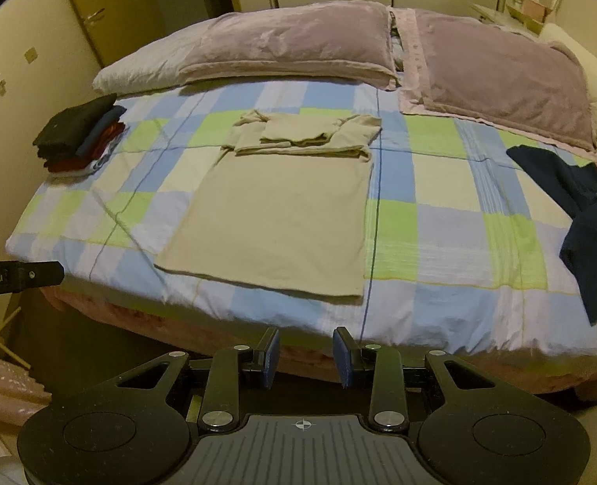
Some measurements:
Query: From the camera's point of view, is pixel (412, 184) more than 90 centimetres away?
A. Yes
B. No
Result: B.
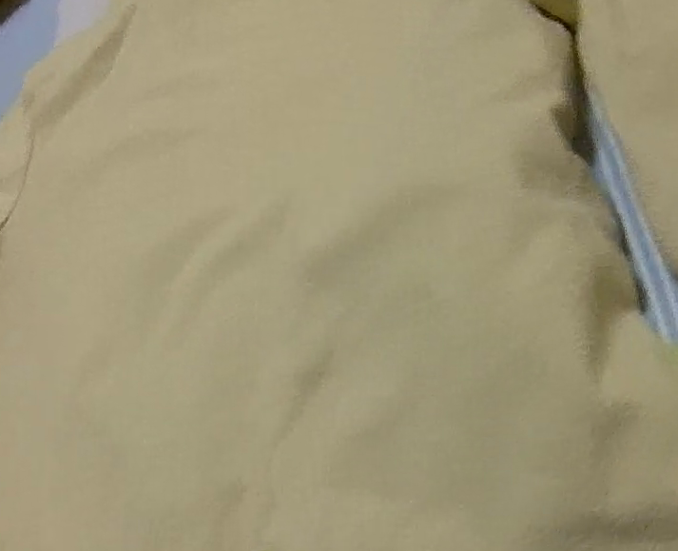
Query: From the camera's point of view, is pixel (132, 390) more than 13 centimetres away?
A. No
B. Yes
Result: B.
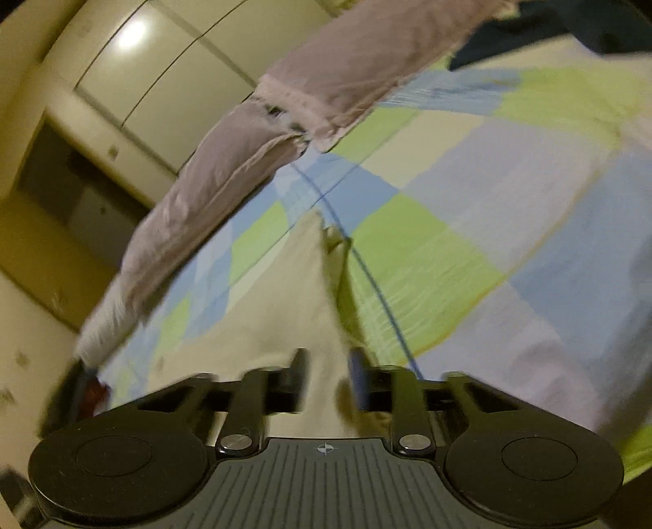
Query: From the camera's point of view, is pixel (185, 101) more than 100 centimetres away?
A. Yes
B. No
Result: A.
